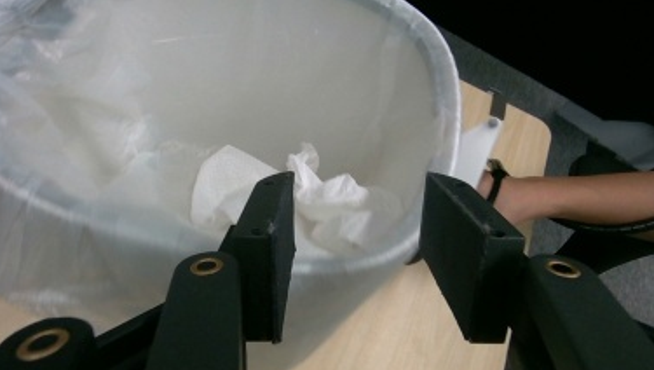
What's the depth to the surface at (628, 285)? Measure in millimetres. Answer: The camera is 1223 millimetres from the surface at (628, 285).
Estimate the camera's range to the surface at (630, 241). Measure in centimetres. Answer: Roughly 47.0 centimetres from the viewpoint.
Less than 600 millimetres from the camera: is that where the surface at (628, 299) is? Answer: No.
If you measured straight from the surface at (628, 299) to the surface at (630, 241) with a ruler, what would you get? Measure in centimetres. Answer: ~97.4 centimetres
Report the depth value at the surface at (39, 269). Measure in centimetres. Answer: I'd say 13.8 centimetres.
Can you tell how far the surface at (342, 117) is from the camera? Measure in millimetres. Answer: It's roughly 273 millimetres from the lens.
